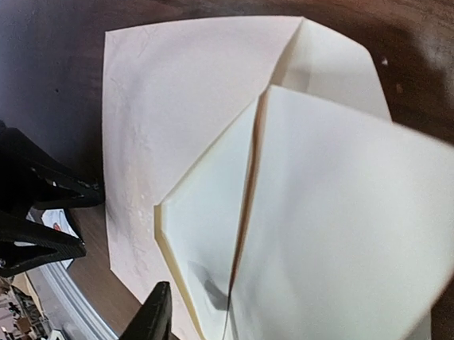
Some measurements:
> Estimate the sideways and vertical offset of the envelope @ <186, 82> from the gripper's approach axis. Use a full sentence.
To line the gripper up with the envelope @ <186, 82> in its own frame, it should move 0.3 in left and 2.8 in up.
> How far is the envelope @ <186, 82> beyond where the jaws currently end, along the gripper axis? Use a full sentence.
The fingertips would come level with the envelope @ <186, 82> after a forward move of 1.5 in.
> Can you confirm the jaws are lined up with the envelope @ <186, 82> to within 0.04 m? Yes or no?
No.
